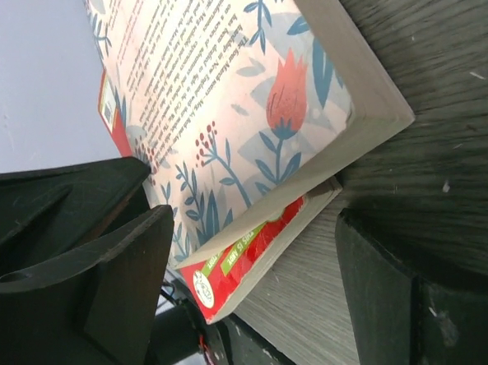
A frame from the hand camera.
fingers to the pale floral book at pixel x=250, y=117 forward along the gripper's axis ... 0.6 cm
